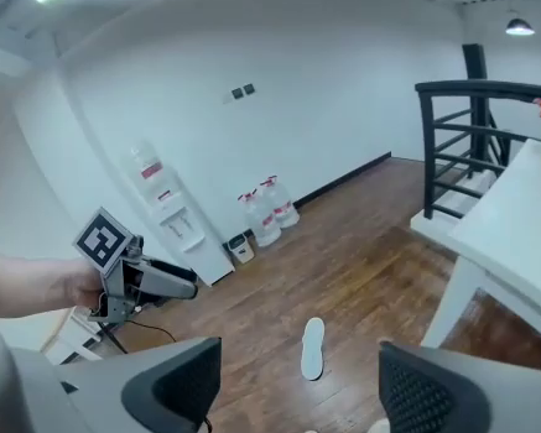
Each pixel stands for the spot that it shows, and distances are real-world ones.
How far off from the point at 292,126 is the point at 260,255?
1.425 metres

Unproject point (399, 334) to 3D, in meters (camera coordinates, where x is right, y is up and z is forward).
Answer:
(0.640, -0.580, 0.677)

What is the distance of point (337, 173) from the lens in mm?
2364

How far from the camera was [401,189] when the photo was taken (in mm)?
1736

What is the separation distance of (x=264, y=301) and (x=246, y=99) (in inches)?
73.30

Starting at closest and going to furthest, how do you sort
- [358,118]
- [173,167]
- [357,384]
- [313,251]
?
[357,384], [313,251], [173,167], [358,118]

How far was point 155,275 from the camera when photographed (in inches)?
9.26

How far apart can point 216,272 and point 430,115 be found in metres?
2.049

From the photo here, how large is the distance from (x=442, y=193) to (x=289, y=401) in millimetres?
1754

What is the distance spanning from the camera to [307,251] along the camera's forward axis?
1.562 m

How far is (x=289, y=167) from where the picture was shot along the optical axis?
2.140 metres

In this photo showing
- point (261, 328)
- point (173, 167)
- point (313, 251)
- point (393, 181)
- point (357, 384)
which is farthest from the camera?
point (393, 181)

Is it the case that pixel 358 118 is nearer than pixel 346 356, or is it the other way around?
pixel 346 356

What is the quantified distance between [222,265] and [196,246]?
311 millimetres

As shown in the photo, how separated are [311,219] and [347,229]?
1.581 feet

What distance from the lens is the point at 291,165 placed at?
213.7 centimetres

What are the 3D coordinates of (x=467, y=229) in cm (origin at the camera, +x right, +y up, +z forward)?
(31.8, -0.6, 20.8)

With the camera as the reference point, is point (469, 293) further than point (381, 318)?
No

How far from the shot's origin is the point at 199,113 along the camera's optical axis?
1.686 m

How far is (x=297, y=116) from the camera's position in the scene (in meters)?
1.983

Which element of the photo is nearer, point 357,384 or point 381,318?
point 357,384

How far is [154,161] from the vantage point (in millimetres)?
1379

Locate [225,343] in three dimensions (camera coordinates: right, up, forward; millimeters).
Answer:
(-337, -861, 1109)
